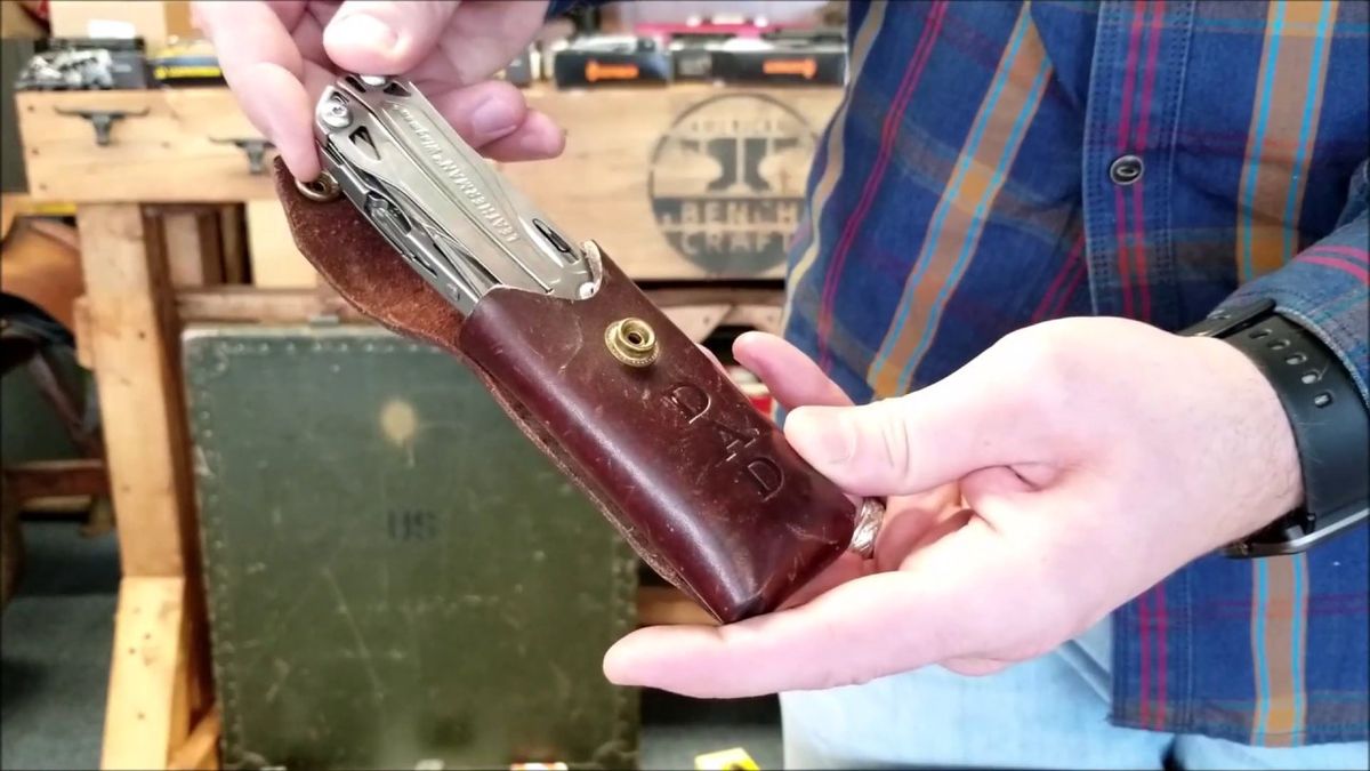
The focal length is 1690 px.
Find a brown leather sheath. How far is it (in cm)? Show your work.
Pixel: (614, 416)
Opposite edges: (276, 182), (828, 564)
Size in the image = sqrt((828 - 276)^2 + (564 - 182)^2) = 671 px
Actual size: about 15.5 cm
Distance from the camera = focal length * actual size / size in the image = 1690 * 15.5 / 671 = 39.0 cm
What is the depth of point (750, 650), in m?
0.363
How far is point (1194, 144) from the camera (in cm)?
42.5
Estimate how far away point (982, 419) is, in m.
0.365
